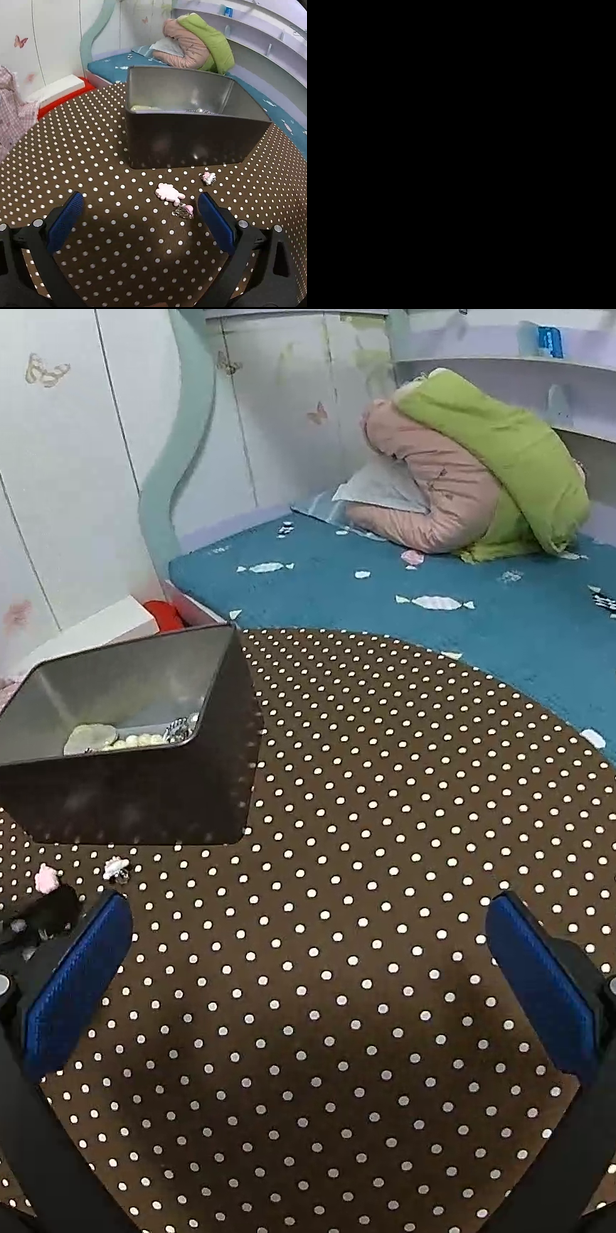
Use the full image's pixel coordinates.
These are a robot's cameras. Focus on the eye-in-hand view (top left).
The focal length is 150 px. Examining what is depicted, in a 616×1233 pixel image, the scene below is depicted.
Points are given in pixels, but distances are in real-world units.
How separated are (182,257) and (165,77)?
185 mm

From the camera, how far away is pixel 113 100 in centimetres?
21.1

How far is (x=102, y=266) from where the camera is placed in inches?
3.25

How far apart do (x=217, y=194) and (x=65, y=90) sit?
3.546 ft

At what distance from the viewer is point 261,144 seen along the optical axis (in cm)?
18.5

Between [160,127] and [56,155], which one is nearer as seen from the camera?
[160,127]

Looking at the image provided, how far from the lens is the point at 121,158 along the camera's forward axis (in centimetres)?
14.7

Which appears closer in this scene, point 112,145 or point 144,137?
point 144,137

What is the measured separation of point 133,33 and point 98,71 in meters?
0.652

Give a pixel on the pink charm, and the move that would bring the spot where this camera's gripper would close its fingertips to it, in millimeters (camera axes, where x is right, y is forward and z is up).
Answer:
[169,193], offset (26, -9, 0)

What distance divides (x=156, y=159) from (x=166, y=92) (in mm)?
95

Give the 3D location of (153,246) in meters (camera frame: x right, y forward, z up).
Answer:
(0.001, 0.099, -0.074)

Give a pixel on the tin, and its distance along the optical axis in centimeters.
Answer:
(188, 141), 11.5 centimeters

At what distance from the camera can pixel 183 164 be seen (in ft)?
0.467

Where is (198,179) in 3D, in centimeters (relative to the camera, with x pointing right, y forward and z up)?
(4.6, 14.1, -2.6)

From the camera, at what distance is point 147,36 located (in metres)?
1.216

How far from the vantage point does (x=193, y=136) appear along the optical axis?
0.111 meters

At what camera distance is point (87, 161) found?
0.140 meters
